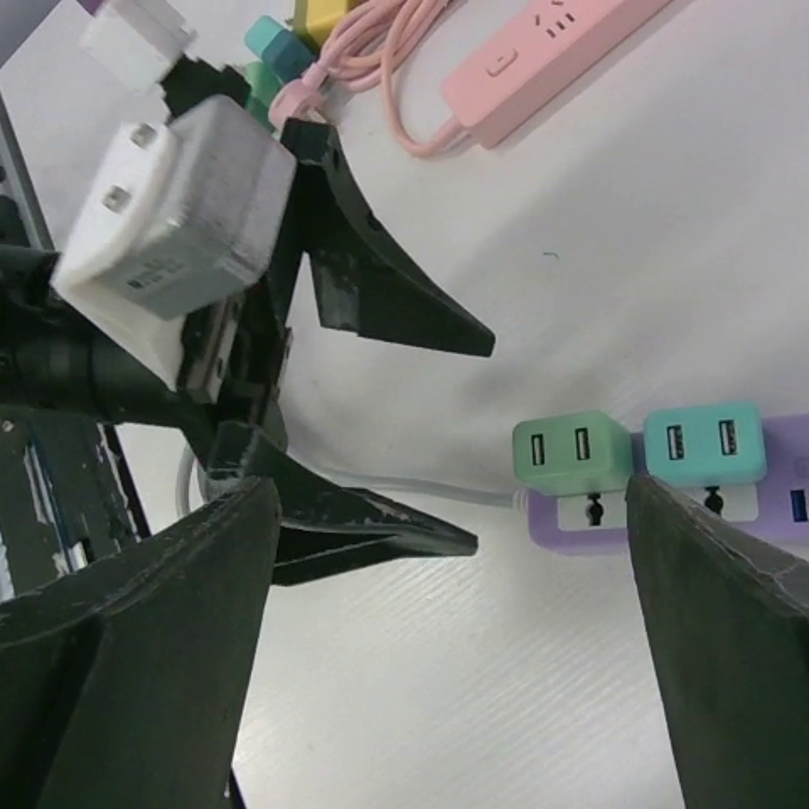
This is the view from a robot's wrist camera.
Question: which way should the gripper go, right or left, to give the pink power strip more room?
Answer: left

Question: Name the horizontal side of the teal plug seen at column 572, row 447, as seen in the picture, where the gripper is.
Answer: left

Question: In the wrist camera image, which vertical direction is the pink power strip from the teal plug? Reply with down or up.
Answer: up

